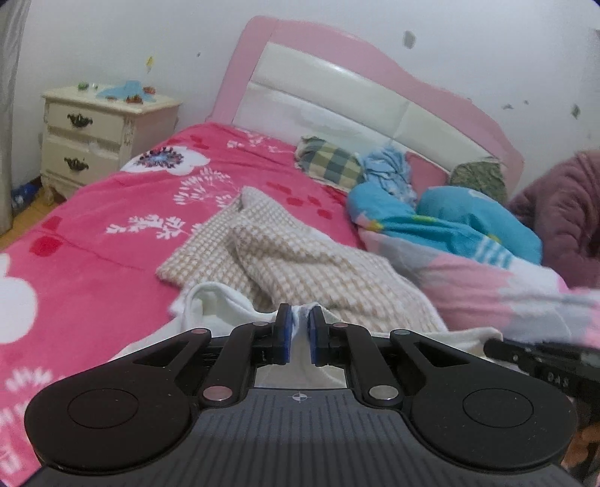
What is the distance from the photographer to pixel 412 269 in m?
0.468

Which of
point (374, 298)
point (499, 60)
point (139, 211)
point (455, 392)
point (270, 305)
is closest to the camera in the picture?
point (455, 392)

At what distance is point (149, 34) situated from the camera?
0.871m

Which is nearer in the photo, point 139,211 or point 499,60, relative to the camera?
point 139,211

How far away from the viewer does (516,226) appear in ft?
1.540

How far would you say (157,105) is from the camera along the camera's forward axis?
865 millimetres

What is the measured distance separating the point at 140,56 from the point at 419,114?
1.302 metres

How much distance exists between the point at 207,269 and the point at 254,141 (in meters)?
0.738

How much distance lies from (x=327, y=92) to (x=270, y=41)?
0.324 metres

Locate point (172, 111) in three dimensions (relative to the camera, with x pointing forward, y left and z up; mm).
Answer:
(1011, 554, 575)

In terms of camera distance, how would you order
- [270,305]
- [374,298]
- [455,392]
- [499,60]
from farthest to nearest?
[499,60], [270,305], [374,298], [455,392]

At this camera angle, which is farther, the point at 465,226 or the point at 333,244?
the point at 465,226

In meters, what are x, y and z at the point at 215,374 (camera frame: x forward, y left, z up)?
(0.066, 0.023, -0.034)

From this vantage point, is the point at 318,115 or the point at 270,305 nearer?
the point at 270,305

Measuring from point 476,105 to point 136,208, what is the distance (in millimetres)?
1375

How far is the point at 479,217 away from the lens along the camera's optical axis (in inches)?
19.71

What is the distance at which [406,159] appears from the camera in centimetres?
103.7

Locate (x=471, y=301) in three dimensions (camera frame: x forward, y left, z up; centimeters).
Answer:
(37.0, -26.2, -8.6)

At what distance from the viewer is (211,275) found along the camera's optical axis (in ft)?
1.175

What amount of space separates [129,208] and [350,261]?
15.75 inches

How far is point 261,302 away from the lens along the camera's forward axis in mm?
373

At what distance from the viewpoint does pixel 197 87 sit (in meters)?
1.045

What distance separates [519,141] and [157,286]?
160.7 cm
